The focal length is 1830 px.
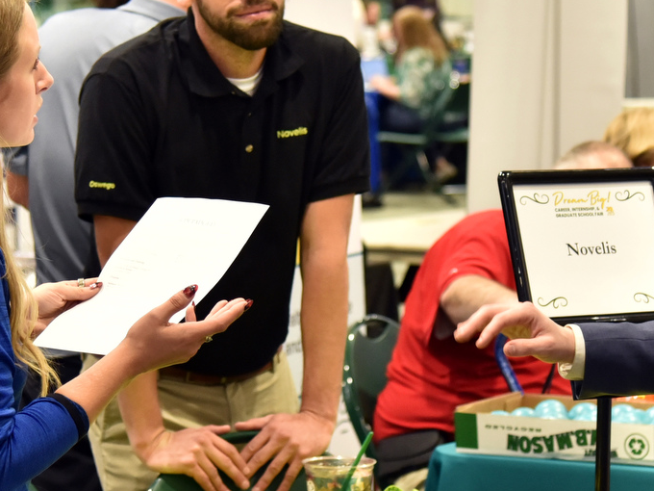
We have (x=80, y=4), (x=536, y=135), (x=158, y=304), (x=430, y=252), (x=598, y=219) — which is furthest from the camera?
(x=80, y=4)

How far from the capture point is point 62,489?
3.70 meters

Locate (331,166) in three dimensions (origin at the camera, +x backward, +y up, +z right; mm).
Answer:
(-3188, 139, 8)

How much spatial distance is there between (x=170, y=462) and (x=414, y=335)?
40.0 inches

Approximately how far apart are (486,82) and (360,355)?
1.68m

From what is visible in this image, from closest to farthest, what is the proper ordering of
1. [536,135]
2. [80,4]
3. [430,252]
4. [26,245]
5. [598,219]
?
[598,219]
[430,252]
[26,245]
[536,135]
[80,4]

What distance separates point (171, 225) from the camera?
2.35 m

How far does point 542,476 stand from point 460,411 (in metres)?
0.19

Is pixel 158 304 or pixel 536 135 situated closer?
pixel 158 304

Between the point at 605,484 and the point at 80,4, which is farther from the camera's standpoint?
the point at 80,4

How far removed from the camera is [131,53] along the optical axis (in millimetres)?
3096

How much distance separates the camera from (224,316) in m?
2.09

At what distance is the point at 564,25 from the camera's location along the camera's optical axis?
6.17 metres

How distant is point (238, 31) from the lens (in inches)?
119

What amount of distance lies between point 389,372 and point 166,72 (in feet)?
3.78

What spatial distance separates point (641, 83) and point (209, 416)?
5.50m

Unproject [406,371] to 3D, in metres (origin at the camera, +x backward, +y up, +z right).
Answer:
(-3.87, -0.27, 0.17)

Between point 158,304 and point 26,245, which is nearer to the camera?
point 158,304

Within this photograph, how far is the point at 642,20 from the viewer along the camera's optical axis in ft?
27.6

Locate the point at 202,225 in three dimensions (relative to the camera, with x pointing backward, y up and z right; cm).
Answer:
(-233, 3, -16)

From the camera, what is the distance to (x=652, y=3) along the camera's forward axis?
8.51 metres

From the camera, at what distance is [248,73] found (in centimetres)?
311

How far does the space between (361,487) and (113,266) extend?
704 mm
